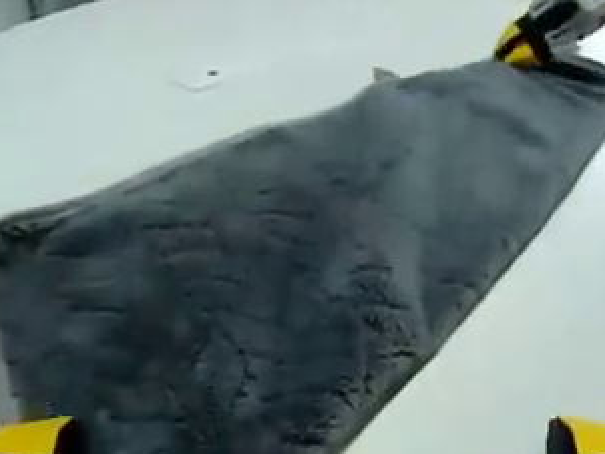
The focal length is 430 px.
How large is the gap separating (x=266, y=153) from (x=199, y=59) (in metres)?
0.23

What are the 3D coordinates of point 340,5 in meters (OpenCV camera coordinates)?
(0.061, -0.366, 0.633)

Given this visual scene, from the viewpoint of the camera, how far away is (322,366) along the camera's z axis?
0.452 feet

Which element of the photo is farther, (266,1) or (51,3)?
(51,3)

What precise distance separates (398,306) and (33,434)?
13.5 cm

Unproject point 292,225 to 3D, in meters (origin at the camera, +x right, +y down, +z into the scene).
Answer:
(-0.005, 0.000, 0.192)

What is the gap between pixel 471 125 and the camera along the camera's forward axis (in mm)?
289

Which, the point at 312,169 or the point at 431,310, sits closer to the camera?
the point at 431,310

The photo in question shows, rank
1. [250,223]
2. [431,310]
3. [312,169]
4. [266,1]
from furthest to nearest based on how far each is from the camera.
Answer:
[266,1], [312,169], [250,223], [431,310]

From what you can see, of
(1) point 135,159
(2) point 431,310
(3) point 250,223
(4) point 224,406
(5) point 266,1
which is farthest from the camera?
(5) point 266,1

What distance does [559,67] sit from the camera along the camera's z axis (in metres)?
0.44

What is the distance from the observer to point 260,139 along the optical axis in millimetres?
253

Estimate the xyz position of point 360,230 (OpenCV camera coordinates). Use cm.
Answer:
(2.6, 0.1, 19.1)

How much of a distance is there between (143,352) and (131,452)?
1.54 inches

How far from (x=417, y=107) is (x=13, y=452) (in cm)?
30.9

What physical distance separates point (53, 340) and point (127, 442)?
0.183ft

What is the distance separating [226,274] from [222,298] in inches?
0.51

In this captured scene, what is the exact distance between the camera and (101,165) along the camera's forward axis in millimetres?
257

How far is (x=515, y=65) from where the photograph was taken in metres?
0.42

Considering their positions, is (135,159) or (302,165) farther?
(135,159)

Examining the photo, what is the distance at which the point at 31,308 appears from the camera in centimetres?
14.9

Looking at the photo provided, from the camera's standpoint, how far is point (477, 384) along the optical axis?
153 millimetres

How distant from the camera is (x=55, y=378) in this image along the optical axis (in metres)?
0.13
